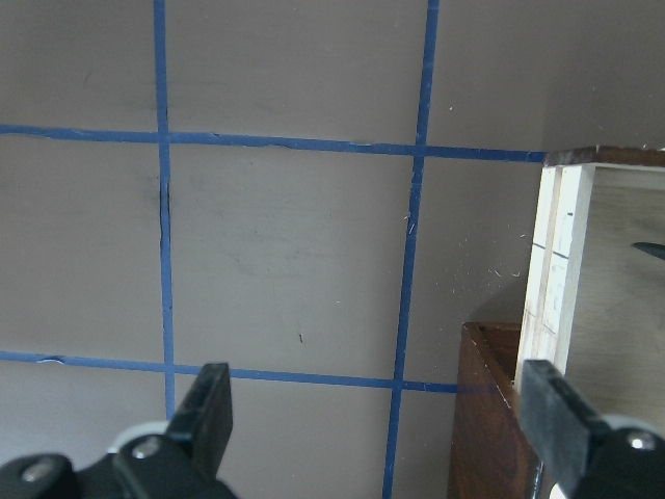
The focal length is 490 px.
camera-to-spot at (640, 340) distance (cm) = 35.3
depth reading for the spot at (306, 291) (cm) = 48.1
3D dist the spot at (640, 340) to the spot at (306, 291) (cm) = 28.4
